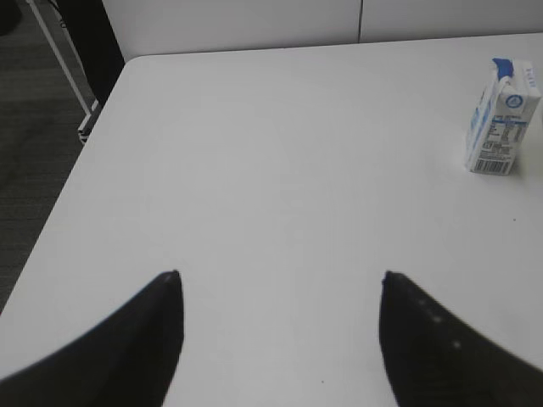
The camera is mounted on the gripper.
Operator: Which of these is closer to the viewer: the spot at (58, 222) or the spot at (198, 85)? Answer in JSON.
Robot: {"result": "spot at (58, 222)"}
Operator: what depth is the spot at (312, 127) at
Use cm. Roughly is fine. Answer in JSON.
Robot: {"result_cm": 55}
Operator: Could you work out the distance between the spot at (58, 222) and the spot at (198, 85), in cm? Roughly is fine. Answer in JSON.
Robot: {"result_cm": 29}
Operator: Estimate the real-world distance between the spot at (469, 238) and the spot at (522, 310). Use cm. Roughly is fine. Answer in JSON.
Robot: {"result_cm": 8}
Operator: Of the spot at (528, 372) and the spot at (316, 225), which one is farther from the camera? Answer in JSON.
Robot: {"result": "spot at (316, 225)"}
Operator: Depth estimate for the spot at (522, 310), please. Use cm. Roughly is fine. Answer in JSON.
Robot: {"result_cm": 36}
